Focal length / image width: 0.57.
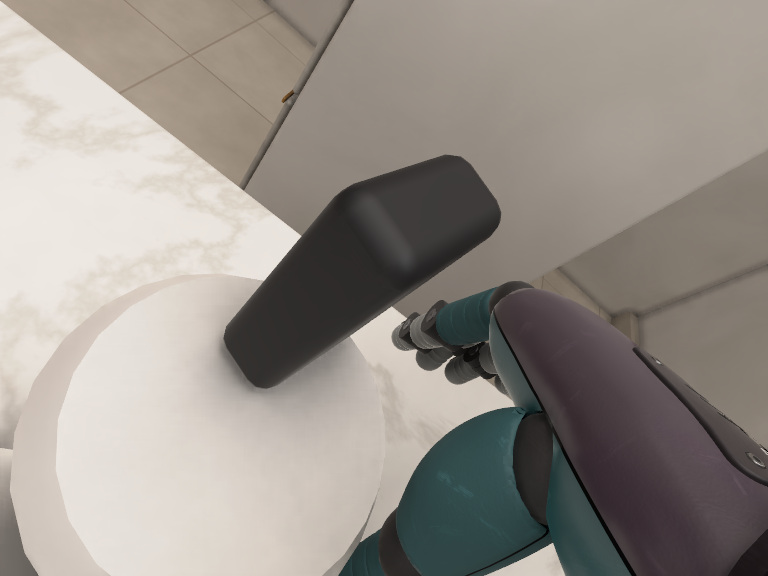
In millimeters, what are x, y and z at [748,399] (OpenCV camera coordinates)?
(1271, 389, 1566)

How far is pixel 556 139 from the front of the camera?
563mm

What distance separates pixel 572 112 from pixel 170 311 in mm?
566

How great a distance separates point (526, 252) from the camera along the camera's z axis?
69.3 centimetres

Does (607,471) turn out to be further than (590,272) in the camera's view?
No

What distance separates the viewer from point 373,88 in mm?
596

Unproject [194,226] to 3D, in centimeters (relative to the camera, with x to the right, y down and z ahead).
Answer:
(-12.6, -4.1, 29.8)

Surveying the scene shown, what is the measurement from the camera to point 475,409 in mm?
371

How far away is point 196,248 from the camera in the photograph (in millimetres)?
292

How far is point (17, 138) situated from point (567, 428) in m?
0.32

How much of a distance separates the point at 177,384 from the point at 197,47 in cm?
169.7

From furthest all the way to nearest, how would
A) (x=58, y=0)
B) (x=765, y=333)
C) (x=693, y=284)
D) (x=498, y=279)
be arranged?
1. (x=693, y=284)
2. (x=765, y=333)
3. (x=58, y=0)
4. (x=498, y=279)

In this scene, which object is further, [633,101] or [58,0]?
[58,0]

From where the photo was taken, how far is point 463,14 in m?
0.50

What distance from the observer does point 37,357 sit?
218mm

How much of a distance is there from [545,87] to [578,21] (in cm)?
7.2

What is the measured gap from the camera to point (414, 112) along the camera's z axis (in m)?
0.60

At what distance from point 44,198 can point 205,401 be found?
24.5 centimetres

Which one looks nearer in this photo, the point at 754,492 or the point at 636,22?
the point at 754,492

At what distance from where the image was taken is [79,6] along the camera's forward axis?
1.27 meters

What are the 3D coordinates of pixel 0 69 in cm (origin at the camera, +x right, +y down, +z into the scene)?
(-23.1, -13.1, 27.0)

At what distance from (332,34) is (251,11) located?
1.40 metres

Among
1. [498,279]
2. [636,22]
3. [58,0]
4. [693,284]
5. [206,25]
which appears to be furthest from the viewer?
[693,284]
